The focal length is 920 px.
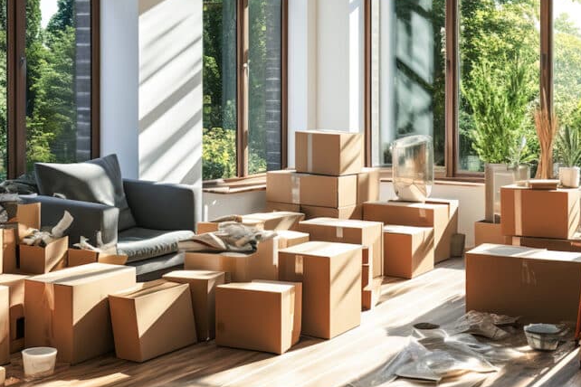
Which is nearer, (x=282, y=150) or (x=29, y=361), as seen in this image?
(x=29, y=361)

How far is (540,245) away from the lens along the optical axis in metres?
6.07

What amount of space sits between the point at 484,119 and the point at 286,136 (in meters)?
1.77

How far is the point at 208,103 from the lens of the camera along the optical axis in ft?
24.2

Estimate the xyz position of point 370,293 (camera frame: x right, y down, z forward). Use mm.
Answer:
(494, 616, 5708)

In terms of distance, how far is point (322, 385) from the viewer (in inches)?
166

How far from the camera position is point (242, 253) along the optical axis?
5.19 meters

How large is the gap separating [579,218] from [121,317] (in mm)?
3365

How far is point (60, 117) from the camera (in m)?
6.39

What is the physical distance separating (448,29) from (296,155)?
1972mm

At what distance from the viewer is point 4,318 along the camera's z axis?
14.5ft

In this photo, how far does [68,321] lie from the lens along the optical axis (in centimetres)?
447

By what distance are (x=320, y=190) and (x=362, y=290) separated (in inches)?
49.4

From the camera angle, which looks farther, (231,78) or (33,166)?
(231,78)

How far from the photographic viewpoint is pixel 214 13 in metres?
7.41

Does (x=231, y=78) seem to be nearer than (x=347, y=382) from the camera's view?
No

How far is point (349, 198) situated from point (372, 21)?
215 cm

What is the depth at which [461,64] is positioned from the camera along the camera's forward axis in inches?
311

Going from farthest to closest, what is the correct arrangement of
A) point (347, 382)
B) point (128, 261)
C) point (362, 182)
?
point (362, 182) > point (128, 261) > point (347, 382)

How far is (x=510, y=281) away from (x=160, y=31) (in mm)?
3047

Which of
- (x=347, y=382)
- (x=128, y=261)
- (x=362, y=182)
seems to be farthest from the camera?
(x=362, y=182)

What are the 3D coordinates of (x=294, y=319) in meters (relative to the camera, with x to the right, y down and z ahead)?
(0.02, 0.66, 4.88)

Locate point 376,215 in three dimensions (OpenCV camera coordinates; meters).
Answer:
(0.65, 0.17, 6.99)
